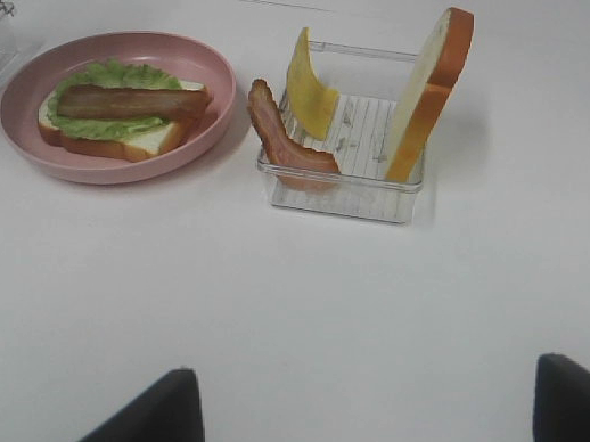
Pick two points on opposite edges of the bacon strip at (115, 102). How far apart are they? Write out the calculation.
Physical size ≈ 12.6 cm
Opposite edges: (60, 100), (205, 107)
Size in the image = √((205 − 60)² + (107 − 100)²) = 145 px
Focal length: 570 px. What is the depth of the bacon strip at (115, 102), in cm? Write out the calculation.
Distance from the camera = focal length × physical size ÷ size in the image = 570 × 12.6 ÷ 145 = 49.5 cm
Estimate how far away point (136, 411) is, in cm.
9.6
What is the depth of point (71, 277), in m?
0.423
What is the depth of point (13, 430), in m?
0.349
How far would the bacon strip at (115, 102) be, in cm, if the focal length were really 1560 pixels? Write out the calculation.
Distance from the camera = focal length × physical size ÷ size in the image = 1560 × 12.6 ÷ 145 = 135.6 cm
